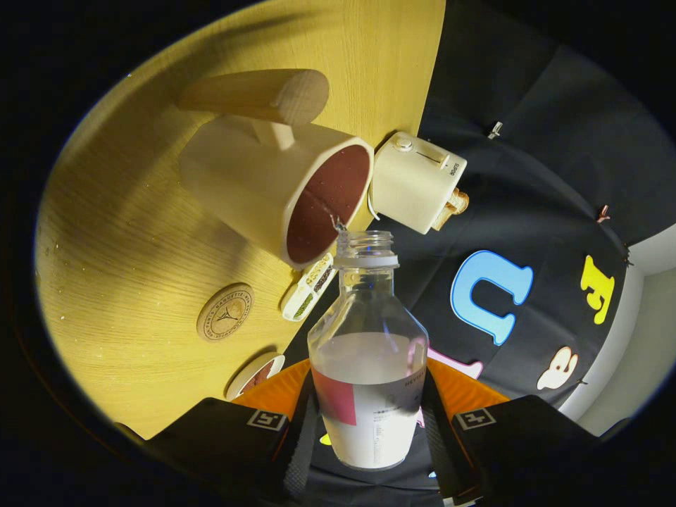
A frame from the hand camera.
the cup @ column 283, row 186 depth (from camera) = 0.078 meters
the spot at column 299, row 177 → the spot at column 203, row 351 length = 0.253 meters
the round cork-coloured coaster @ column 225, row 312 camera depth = 0.220 meters
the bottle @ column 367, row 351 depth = 0.088 meters
